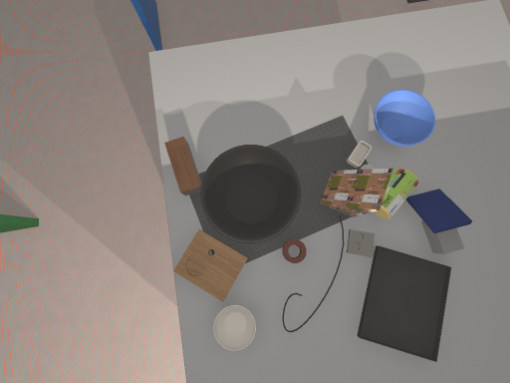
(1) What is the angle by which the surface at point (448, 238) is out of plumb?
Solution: 90°
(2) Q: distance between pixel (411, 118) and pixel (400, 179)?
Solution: 19.3 centimeters
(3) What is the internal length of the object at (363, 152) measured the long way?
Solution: 6.1 centimeters
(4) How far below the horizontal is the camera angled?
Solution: 79°
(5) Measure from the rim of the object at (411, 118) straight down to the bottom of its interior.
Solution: 6.9 centimeters
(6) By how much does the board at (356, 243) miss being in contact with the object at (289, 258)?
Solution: 10.5 centimeters
